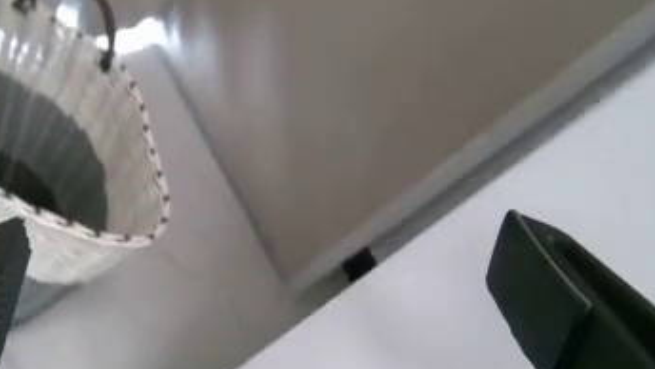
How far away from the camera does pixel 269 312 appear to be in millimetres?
1372

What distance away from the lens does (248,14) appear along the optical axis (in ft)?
4.810

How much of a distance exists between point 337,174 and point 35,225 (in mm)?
797

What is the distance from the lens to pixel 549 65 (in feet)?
3.539

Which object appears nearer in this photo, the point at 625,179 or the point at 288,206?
the point at 625,179

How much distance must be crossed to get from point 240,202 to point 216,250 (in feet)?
0.586

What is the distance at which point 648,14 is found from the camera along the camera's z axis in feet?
3.289

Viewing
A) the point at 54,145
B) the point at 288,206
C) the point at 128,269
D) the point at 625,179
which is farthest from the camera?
the point at 288,206

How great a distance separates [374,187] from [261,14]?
0.492 metres

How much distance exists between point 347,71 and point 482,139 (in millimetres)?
319

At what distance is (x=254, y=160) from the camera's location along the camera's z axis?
4.845ft

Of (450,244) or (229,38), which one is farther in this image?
(229,38)

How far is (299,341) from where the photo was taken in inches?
23.21

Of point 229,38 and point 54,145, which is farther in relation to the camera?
point 229,38

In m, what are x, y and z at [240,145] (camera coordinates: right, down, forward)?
(-0.214, -0.095, 1.501)

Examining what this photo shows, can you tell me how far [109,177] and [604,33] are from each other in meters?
0.773

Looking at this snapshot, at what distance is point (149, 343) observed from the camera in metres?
1.125

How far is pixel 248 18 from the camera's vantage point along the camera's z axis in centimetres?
146.7

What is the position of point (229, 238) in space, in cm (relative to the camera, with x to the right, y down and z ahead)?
(-22.6, 12.4, 139.4)

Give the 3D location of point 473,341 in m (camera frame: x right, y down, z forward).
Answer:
(0.105, 0.116, 0.466)

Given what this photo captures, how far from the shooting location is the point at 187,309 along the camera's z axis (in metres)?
1.225

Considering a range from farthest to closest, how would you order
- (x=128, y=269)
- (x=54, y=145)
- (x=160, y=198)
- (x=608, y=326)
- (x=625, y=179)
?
(x=128, y=269)
(x=54, y=145)
(x=160, y=198)
(x=625, y=179)
(x=608, y=326)

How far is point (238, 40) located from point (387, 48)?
0.409 meters
